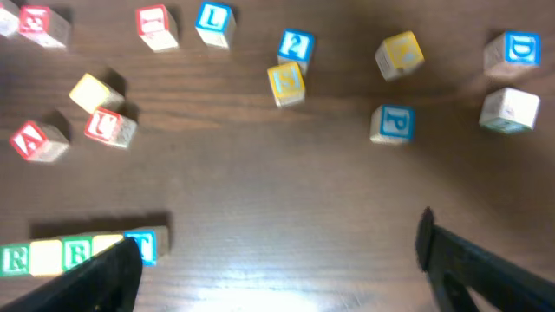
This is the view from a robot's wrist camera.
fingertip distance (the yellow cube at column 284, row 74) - 8.2 inches
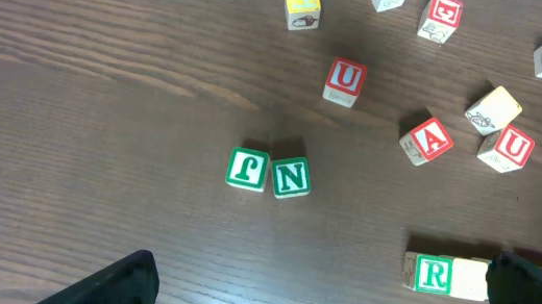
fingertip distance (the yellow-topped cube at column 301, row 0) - 10.7 inches
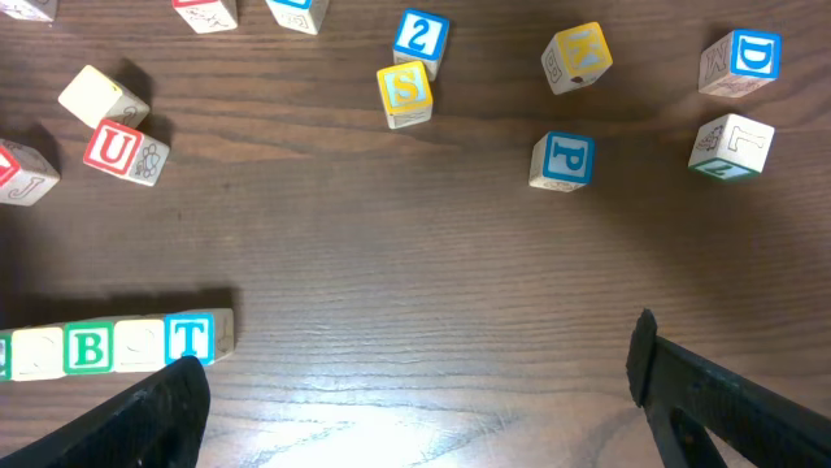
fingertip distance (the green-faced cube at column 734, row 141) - 10.9 inches
